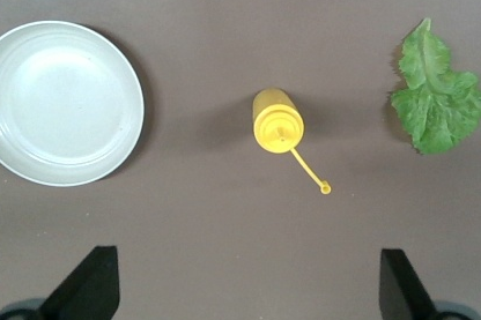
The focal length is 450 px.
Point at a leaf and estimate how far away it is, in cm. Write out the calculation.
Position in the image: (439, 105)
Opposite edges: (402, 58), (466, 137)
Size in pixels = √((466 - 402)² + (137 - 58)²) = 102 px
Real size ≈ 13.5 cm
Depth = focal length · real size / size in pixels = 450 · 13.5 / 102 = 59.6 cm
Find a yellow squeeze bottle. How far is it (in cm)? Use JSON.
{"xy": [278, 123], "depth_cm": 41.6}
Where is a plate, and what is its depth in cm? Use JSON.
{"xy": [54, 94], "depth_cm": 53.8}
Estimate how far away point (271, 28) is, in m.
0.549
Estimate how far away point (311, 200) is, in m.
0.588
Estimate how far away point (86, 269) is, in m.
0.130
